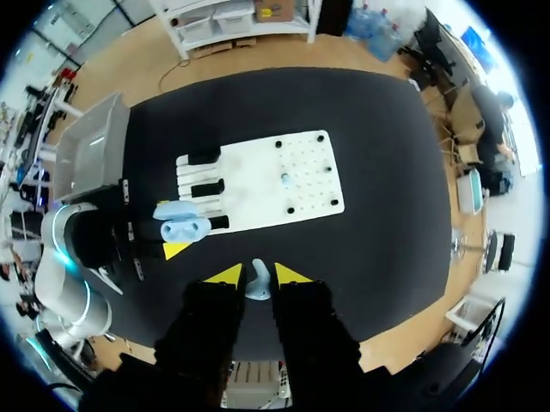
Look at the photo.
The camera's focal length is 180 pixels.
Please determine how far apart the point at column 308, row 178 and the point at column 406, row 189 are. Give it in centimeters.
23.6 cm.

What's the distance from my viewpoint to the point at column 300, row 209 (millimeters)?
312 mm.

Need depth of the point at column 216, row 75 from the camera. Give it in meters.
1.159 m.

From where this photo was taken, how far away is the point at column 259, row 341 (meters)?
0.304 m.

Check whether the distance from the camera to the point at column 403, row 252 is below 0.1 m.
No.

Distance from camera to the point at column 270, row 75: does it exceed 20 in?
No.

